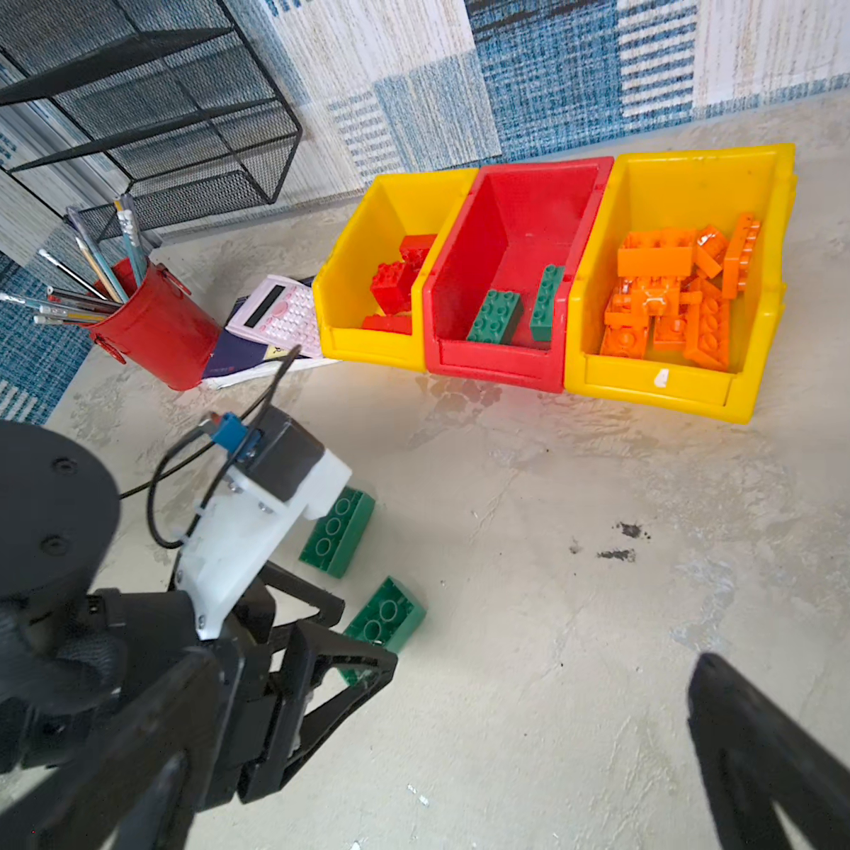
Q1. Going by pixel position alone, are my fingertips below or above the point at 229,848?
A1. In the photo, the fingertips are above the point at 229,848.

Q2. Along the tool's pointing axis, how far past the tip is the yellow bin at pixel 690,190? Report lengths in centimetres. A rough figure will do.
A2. Around 34 centimetres to go.

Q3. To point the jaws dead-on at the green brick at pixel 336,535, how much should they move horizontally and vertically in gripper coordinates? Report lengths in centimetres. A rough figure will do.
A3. Go 9 centimetres to the left and 16 centimetres down.

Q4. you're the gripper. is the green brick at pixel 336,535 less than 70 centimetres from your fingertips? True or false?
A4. True

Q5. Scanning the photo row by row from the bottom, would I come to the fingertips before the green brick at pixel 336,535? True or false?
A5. True.

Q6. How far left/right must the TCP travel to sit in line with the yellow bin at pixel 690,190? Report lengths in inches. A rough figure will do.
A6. 7 inches to the right, roughly.

